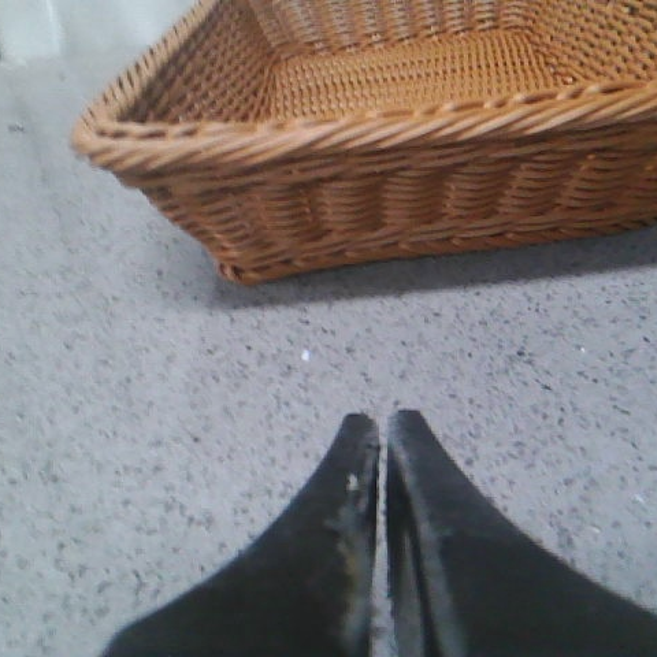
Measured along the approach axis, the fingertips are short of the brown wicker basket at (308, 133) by ten centimetres.
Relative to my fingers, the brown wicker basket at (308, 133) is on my left.
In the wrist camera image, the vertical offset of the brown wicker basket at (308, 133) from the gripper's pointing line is five centimetres up.
